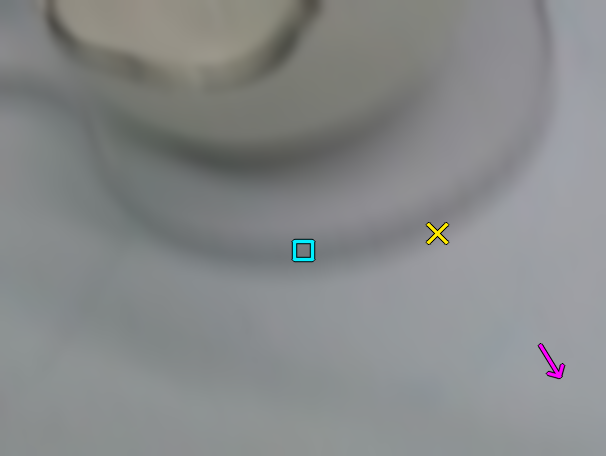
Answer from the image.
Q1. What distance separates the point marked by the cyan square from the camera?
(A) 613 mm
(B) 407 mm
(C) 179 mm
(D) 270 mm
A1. D

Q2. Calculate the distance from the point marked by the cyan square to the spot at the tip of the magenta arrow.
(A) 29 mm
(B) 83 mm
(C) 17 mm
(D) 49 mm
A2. B

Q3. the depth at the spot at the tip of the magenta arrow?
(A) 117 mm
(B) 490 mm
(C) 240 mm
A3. C

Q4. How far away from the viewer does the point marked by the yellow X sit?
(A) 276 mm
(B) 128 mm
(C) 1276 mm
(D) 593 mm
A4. A

